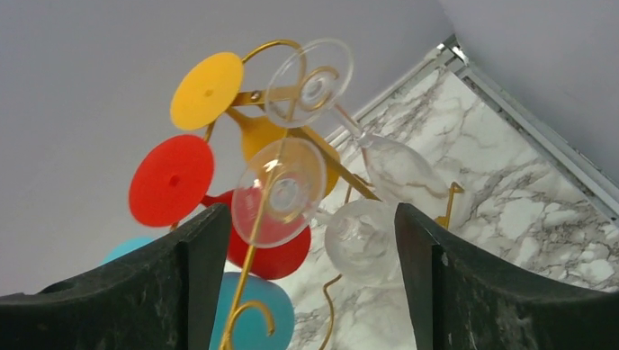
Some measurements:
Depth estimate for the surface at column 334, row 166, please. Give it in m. Approximately 0.39 metres.
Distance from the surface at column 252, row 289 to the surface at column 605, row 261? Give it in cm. Approximately 37 centimetres.
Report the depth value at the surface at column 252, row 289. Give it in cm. Approximately 35 centimetres.
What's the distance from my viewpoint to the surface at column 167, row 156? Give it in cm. Approximately 31 centimetres.
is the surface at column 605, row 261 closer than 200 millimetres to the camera Nope.
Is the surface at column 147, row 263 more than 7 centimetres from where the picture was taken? Yep.
